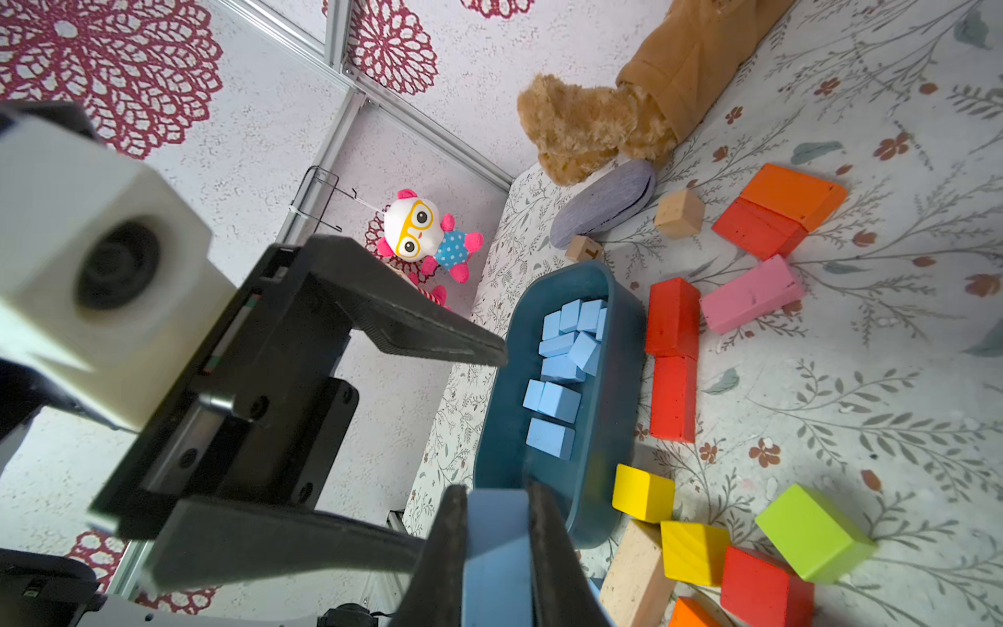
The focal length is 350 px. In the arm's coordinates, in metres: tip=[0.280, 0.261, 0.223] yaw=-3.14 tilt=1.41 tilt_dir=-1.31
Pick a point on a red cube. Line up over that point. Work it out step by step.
Red cube: pixel (764, 593)
Where the gripper would land: (854, 597)
Gap right in the picture: about -0.027 m
Gap up in the picture: about 0.002 m
Picture right, in the arm's axes = (cos(yaw), sin(yaw)) = (cos(-3.14), sin(-3.14)) = (-1.000, -0.002)
Picture up, in the arm's axes = (-sin(yaw), cos(yaw)) = (0.002, -1.000)
Move = gap right * picture right + gap up * picture up = -0.027 * (-1.000, -0.002) + 0.002 * (0.002, -1.000) = (0.027, -0.002) m
Target = tip + move = (0.280, 0.261) + (0.027, -0.002) = (0.307, 0.259) m
Length of the move = sqrt(0.027^2 + (-0.002)^2) = 0.027 m
Already lined up (within 0.02 m)? 0.027 >= 0.02, so no
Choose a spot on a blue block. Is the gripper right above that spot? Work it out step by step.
Blue block: pixel (551, 438)
Where the gripper would land: (854, 597)
Gap right in the picture: about -0.176 m
Gap up in the picture: about 0.141 m
Picture right, in the arm's axes = (cos(yaw), sin(yaw)) = (cos(-3.14), sin(-3.14)) = (-1.000, -0.002)
Picture up, in the arm's axes = (-sin(yaw), cos(yaw)) = (0.002, -1.000)
Move = gap right * picture right + gap up * picture up = -0.176 * (-1.000, -0.002) + 0.141 * (0.002, -1.000) = (0.176, -0.141) m
Target = tip + move = (0.280, 0.261) + (0.176, -0.141) = (0.456, 0.120) m
Length of the move = sqrt(0.176^2 + (-0.141)^2) = 0.226 m
Lined up (within 0.02 m)? 0.226 >= 0.02, so no
